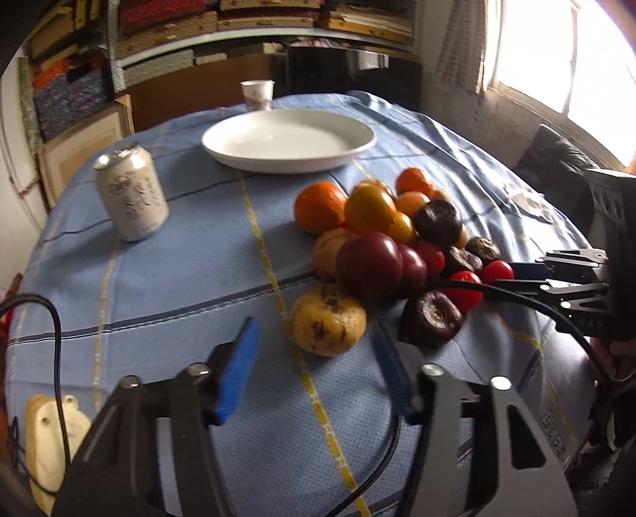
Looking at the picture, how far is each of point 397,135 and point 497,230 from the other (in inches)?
11.59

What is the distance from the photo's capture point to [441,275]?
0.598 feet

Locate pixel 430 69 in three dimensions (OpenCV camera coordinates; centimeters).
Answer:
(80.9, -134.2, 116.2)

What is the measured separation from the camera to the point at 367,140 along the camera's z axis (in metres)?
0.321

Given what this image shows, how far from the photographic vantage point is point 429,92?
1.285 m

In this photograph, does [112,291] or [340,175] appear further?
[340,175]

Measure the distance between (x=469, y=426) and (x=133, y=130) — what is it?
1.492 m

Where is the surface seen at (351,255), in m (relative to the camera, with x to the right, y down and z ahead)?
(0.020, -0.004, 0.135)

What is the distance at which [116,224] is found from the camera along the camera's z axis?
183mm

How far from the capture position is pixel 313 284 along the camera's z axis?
0.602 feet

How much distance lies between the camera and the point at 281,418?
0.116 meters

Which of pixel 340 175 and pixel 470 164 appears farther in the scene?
pixel 470 164

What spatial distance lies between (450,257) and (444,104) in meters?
1.712

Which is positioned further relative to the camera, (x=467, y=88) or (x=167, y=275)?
(x=467, y=88)

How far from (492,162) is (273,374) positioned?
54.1 cm

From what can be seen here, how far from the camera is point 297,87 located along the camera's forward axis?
108.9 centimetres

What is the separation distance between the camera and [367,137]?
1.083ft

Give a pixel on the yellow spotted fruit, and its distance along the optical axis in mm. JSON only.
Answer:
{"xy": [329, 325], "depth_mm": 122}
